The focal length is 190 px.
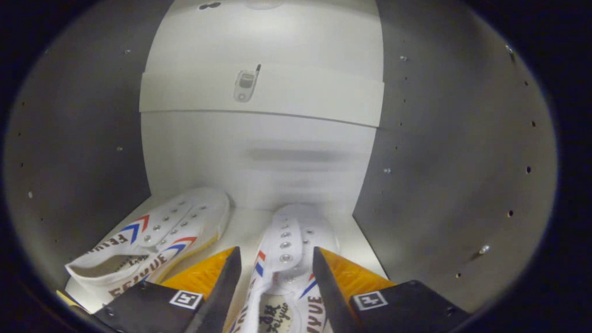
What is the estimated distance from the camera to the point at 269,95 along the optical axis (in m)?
0.22

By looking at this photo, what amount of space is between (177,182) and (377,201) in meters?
0.29

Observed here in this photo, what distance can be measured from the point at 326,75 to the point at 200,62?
167 millimetres

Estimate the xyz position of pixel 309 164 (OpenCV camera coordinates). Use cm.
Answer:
(1.8, -0.3, 25.5)

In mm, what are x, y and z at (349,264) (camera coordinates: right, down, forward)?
(37, 75, 108)

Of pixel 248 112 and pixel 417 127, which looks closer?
pixel 417 127

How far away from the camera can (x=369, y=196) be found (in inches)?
9.63

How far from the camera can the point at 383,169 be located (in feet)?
0.71

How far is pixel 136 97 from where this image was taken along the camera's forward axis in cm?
18.6

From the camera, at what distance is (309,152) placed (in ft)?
0.82

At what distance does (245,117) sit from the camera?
226 mm

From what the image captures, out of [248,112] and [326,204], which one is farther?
[326,204]

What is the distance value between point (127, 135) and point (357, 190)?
0.35 meters

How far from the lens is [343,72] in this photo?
0.21 m

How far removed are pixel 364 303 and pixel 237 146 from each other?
0.763 ft

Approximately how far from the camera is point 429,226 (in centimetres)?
12.4

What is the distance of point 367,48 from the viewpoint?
202 mm

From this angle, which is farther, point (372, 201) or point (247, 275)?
point (372, 201)

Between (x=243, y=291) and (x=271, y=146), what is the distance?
194 millimetres

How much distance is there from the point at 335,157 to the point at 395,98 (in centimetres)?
12.2

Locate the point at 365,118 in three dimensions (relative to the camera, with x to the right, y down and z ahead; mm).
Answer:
(93, -74, 236)
